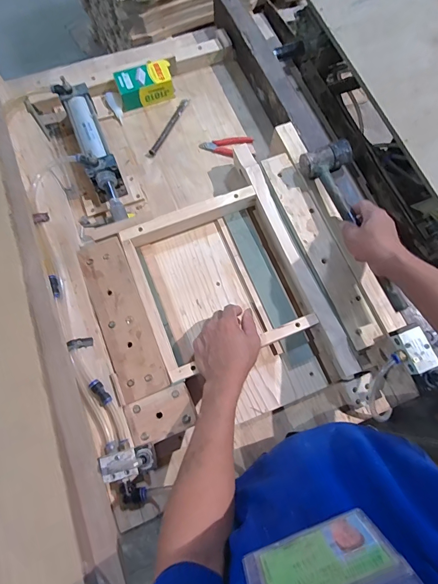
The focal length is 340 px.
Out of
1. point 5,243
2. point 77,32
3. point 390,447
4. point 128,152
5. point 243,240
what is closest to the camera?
point 390,447

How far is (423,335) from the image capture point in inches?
21.34

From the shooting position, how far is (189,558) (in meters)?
0.33

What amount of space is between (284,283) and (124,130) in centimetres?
49.9

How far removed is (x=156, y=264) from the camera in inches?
25.94

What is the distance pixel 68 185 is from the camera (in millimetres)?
724

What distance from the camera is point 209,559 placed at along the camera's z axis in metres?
0.34

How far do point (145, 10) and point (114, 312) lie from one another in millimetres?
963

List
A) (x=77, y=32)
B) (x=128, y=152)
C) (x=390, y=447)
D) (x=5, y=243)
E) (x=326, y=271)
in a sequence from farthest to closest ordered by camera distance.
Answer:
(x=77, y=32) → (x=128, y=152) → (x=326, y=271) → (x=5, y=243) → (x=390, y=447)

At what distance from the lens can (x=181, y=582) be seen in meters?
0.31

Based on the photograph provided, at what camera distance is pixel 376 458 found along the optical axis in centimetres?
36.8

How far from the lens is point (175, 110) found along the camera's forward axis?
785mm

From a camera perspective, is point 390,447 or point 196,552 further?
point 390,447

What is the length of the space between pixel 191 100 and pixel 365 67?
0.37m

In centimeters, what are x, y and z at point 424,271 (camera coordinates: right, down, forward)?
(27.5, -2.8, 45.4)

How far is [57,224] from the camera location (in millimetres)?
620

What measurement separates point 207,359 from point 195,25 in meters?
1.11

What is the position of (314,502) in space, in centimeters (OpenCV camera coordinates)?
(9.2, 20.1, 32.5)

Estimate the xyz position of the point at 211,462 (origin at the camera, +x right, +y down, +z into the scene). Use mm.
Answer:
(-9, 208, 414)

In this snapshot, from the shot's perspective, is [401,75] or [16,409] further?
[401,75]

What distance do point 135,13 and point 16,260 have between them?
93.5 cm

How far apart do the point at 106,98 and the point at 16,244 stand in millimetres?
450

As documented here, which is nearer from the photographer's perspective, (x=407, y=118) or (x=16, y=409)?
(x=16, y=409)
